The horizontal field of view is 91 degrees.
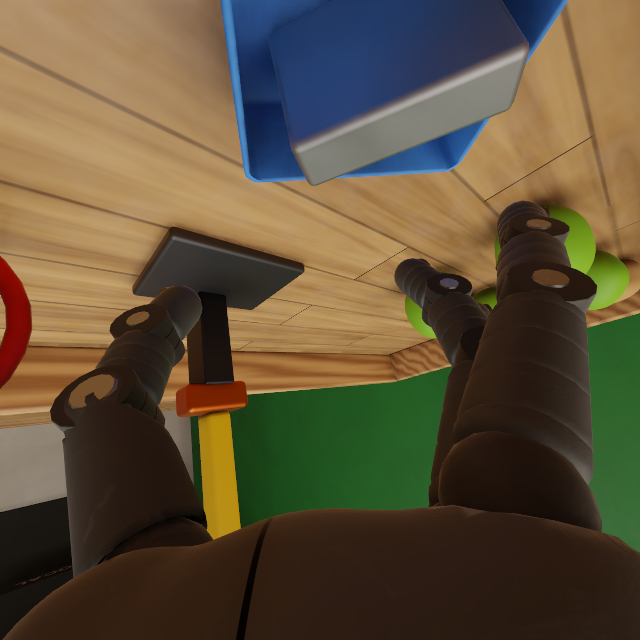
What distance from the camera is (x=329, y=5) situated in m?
0.185

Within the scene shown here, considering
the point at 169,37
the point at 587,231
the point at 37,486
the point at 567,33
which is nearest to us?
the point at 169,37

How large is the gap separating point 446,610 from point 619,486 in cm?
153.7

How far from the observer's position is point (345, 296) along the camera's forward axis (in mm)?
649

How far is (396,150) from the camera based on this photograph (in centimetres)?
17.9

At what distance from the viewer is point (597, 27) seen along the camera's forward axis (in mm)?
238

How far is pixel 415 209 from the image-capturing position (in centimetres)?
41.1

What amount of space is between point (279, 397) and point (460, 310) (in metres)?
2.450

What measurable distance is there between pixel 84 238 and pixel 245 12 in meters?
0.284

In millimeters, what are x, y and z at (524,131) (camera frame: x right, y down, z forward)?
(211, -195, 321)

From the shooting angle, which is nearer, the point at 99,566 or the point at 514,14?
the point at 99,566

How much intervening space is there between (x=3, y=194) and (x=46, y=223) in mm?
42

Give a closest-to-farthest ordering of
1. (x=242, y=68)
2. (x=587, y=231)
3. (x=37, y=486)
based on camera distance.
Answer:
1. (x=242, y=68)
2. (x=587, y=231)
3. (x=37, y=486)

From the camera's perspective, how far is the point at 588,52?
25.5cm

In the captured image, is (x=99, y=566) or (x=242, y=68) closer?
(x=99, y=566)

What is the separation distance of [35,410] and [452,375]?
73.0cm

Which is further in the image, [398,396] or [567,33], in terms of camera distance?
[398,396]

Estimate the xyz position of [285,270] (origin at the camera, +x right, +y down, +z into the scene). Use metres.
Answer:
(-0.051, -0.073, 0.461)

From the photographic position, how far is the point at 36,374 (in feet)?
1.855

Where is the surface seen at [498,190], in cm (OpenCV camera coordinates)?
(23.4, -17.0, 40.7)

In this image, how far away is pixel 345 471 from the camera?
75.04 inches

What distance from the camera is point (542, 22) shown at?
6.14 inches

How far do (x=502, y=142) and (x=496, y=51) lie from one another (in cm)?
22.7
